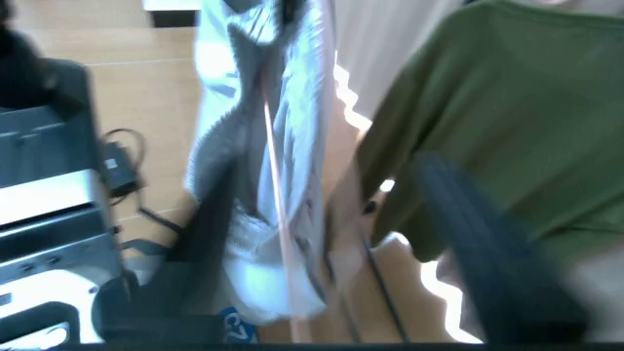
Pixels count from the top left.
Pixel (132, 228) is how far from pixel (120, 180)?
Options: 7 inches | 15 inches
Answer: 7 inches
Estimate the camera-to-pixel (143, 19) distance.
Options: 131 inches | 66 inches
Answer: 66 inches
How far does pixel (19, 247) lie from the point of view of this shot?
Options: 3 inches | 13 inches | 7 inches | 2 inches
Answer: 13 inches
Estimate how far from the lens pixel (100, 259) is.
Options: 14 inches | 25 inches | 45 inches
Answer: 14 inches
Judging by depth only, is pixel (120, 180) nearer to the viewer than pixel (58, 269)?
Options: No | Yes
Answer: No
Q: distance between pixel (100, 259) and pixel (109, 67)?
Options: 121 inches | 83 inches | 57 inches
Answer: 57 inches
